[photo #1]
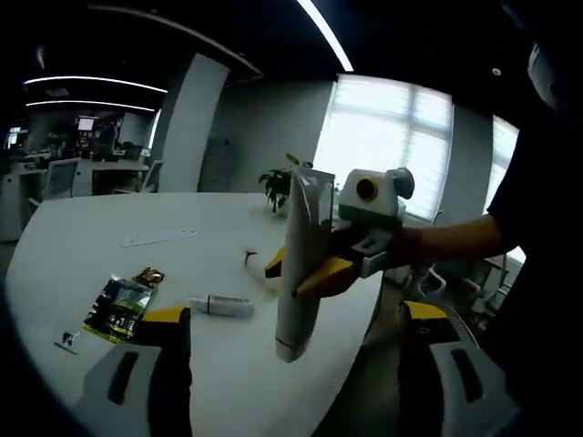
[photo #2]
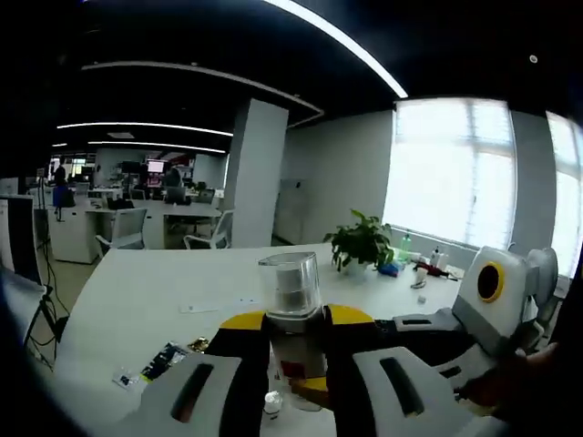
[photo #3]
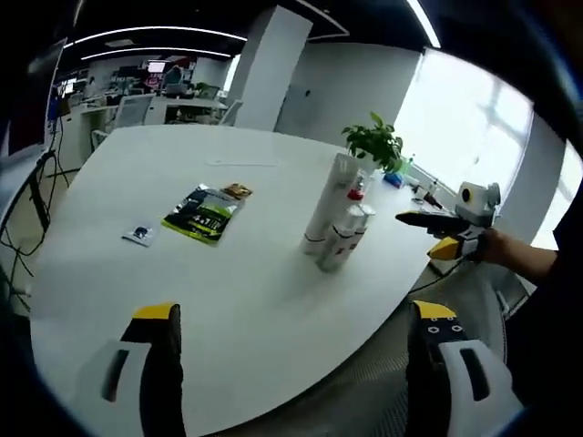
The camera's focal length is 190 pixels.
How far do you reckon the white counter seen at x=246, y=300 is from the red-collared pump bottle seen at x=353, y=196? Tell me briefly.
About 0.23 m apart.
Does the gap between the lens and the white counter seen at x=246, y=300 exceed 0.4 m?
no
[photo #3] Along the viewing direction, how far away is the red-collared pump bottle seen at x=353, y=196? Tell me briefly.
That's 0.31 m.
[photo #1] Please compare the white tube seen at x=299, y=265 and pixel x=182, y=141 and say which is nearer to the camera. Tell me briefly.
The white tube seen at x=299, y=265 is nearer the lens.
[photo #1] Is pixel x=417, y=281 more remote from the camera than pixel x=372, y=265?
yes
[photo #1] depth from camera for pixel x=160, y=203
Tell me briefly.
Estimated at 0.78 m.
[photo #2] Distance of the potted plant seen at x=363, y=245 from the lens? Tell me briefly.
It's about 0.95 m away.
